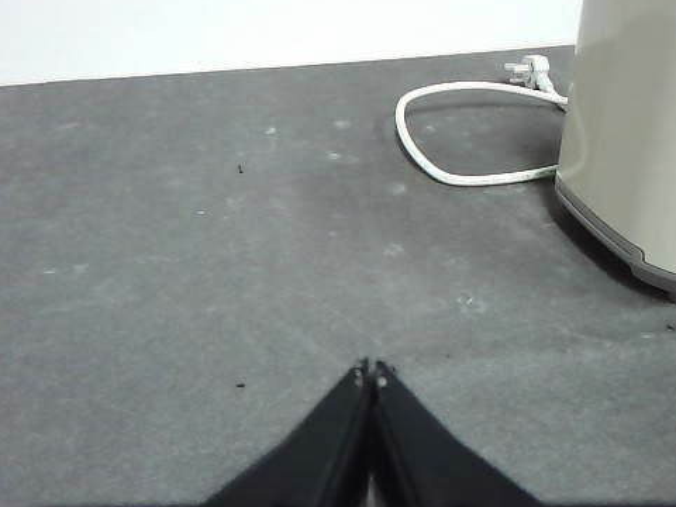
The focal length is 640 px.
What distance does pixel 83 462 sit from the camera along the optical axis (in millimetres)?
276

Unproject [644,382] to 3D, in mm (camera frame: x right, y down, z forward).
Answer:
(143, 60, 294)

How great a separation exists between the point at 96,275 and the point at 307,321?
140mm

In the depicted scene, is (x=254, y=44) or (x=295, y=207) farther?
(x=254, y=44)

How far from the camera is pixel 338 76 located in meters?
0.71

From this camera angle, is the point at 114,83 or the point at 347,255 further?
the point at 114,83

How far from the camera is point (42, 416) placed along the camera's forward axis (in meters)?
0.30

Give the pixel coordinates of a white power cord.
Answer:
(400, 121)

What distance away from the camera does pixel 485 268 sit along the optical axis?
0.38m

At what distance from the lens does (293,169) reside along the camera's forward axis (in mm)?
512

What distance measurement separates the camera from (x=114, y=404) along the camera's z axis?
0.30 meters

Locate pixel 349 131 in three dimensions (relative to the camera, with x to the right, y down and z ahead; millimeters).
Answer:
(11, -110, 577)

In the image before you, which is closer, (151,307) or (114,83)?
(151,307)

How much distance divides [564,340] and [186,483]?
0.19 metres

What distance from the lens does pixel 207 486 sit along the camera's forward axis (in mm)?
261

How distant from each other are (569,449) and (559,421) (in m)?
0.01

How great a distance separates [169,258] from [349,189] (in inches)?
5.67

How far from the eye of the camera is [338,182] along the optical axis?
1.611 ft
